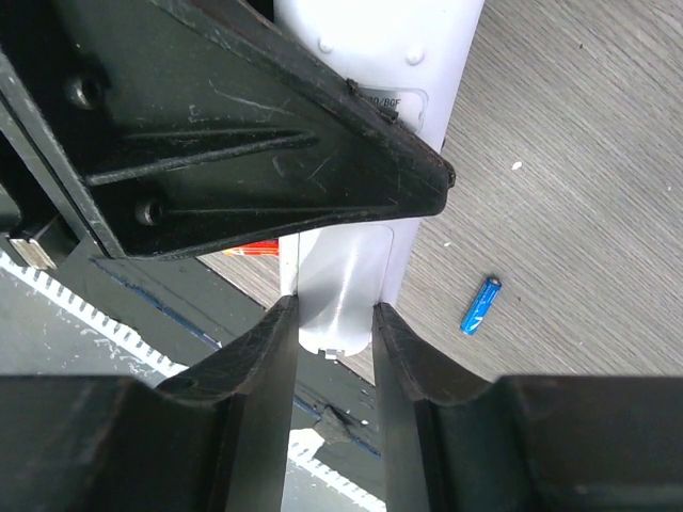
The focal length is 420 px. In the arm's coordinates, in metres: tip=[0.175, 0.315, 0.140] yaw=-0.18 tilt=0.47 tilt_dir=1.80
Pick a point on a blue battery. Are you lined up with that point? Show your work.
Blue battery: pixel (492, 287)
Where the gripper would land: (335, 306)
Offset right in the image ≈ 0.075 m
Offset up in the image ≈ -0.050 m, after correcting for the viewing angle (in raw pixels, the point is above the landing spot)
Image right, in the arm's axes = (cos(yaw), sin(yaw)) = (cos(-0.18), sin(-0.18)) = (0.984, -0.179)
Image up, in the arm's axes = (-sin(yaw), cos(yaw)) = (0.179, 0.984)
Move = offset right × image right + offset up × image up = 0.075 × (0.984, -0.179) + (-0.050) × (0.179, 0.984) = (0.065, -0.063) m
Goal = tip + move = (0.175, 0.315) + (0.065, -0.063) = (0.240, 0.252) m
Length of the move = √(0.065² + (-0.063)²) = 0.091 m
Lined up (within 0.02 m)? 0.091 ≥ 0.02, so no
